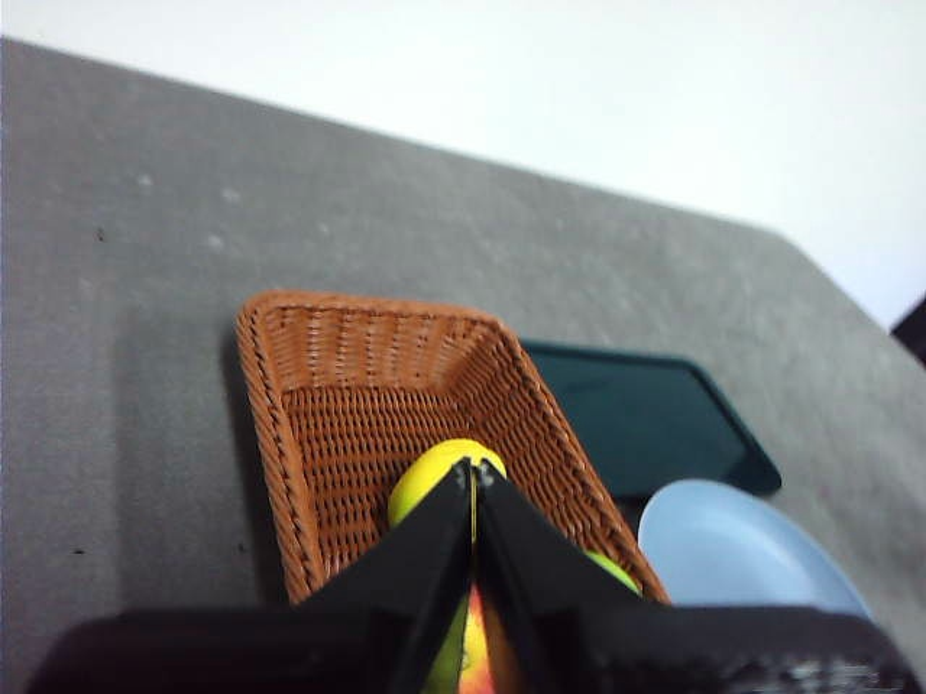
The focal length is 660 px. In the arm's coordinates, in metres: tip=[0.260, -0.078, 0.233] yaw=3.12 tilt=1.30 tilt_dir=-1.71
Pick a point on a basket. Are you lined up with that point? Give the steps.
Basket: at (421, 435)
Going straight down, the gripper lands: below the image
Error right in the image ≈ 0.049 m
Error up in the image ≈ 0.222 m
Image right, in the arm's axes = (cos(yaw), sin(yaw)) = (cos(3.12), sin(3.12)) = (-1.000, 0.022)
Image up, in the arm's axes = (-sin(yaw), cos(yaw)) = (-0.022, -1.000)
Move = error right × image right + error up × image up = 0.049 × (-1.000, 0.022) + 0.222 × (-0.022, -1.000) = (-0.054, -0.221) m
Goal = tip + move = (0.260, -0.078) + (-0.054, -0.221) = (0.206, -0.299) m
Distance to move = √((-0.054)² + (-0.221)²) = 0.228 m
Lined up (within 0.02 m)? 0.228 ≥ 0.02, so no
